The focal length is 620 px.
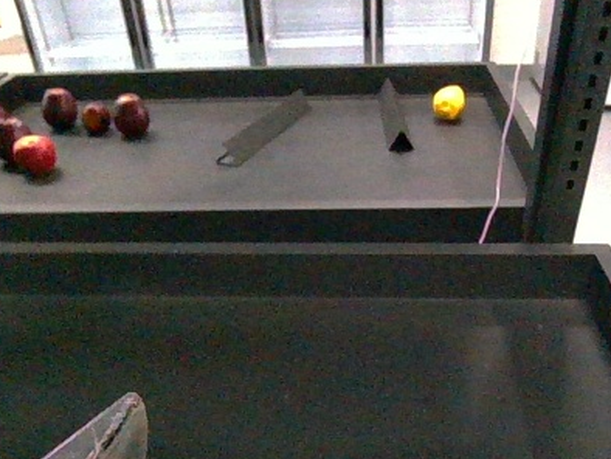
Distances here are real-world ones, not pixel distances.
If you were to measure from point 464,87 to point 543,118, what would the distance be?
2.630 feet

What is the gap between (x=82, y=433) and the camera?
0.282ft

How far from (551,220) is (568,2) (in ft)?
0.89

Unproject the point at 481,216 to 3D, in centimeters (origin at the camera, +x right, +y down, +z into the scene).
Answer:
(25.3, -1.9, 87.7)

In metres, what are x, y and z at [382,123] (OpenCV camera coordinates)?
(0.170, -0.231, 1.372)

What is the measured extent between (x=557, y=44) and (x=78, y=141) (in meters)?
1.04

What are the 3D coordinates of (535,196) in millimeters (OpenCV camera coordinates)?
(305, -44, 803)

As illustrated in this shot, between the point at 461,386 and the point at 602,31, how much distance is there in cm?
42.2

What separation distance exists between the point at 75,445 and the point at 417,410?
0.60m

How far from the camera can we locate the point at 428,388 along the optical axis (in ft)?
2.20

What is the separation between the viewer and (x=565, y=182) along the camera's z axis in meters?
0.77

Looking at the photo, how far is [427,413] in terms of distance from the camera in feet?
2.09

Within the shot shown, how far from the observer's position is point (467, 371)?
2.261 feet

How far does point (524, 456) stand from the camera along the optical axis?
1.873ft

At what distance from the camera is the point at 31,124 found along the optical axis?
1493 millimetres

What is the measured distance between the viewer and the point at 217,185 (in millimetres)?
1139

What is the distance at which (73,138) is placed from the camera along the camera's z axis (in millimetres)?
1407

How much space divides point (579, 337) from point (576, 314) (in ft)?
0.16
